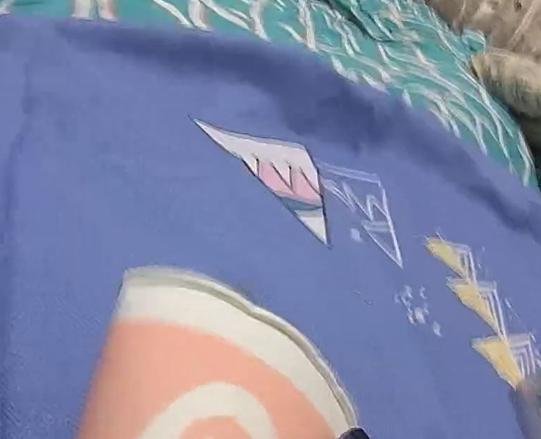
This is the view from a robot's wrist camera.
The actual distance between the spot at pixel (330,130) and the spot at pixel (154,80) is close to 14 centimeters.
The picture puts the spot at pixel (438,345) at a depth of 21 centimeters.
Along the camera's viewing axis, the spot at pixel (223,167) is 24 centimeters out.
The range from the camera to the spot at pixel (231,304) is 11 centimeters.
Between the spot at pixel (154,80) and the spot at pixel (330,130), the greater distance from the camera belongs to the spot at pixel (330,130).
